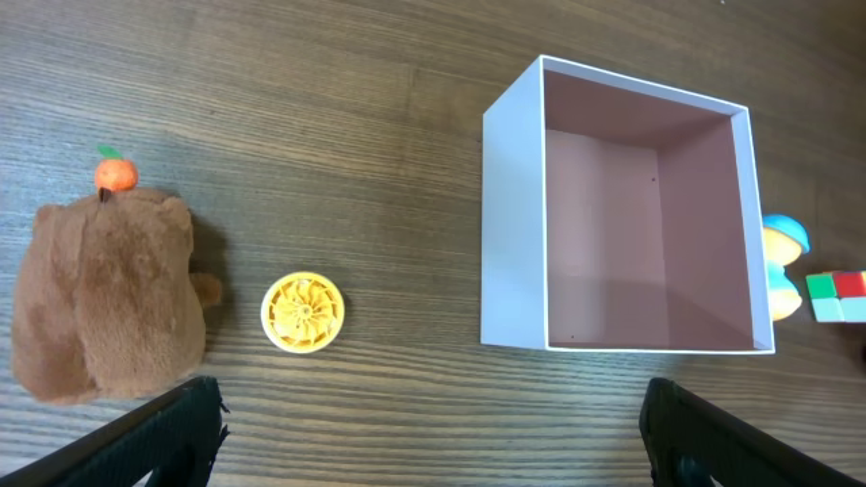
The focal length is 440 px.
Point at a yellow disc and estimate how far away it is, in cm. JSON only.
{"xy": [302, 303], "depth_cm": 27.5}
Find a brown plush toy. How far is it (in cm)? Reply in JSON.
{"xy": [112, 298], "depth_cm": 19.7}
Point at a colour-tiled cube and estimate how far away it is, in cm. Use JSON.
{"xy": [826, 305], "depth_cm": 45.0}
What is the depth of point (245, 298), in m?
0.290
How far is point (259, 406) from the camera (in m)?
0.282
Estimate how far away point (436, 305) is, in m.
0.331
